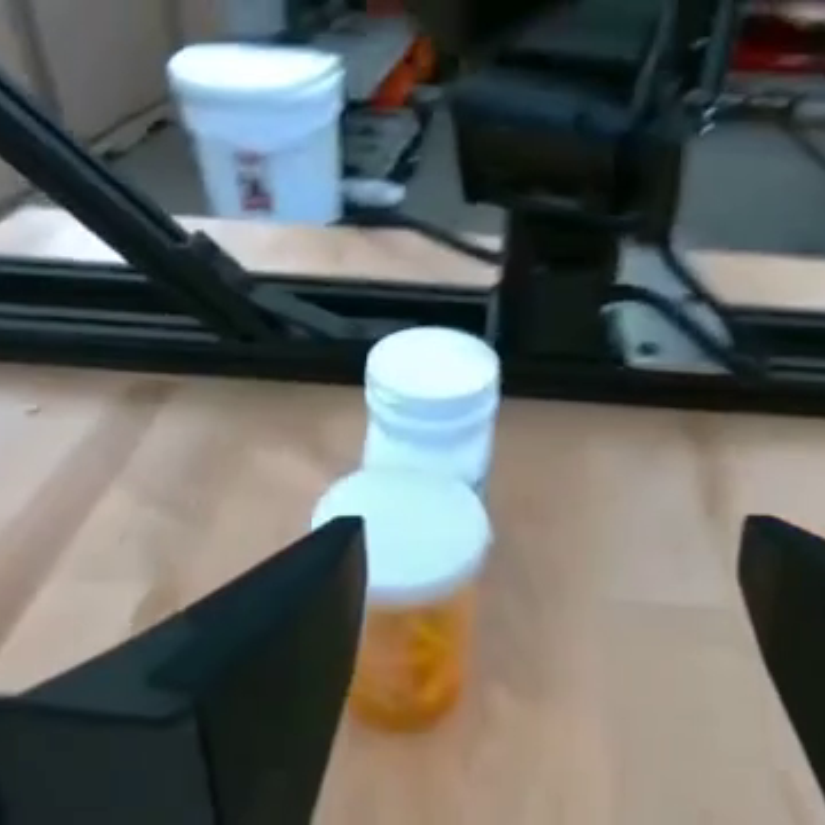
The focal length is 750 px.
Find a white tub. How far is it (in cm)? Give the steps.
Pixel: (260, 127)
Endpoints: (187, 130), (338, 134)
Size in the image = √((338 − 187)² + (134 − 130)²) = 151 px
Real size ≈ 37.7 cm
Depth = focal length × real size ÷ size in the image = 750 × 37.7 ÷ 151 = 187.3 cm
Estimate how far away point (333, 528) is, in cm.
10.1
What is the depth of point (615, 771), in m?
0.205
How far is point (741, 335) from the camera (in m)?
0.341
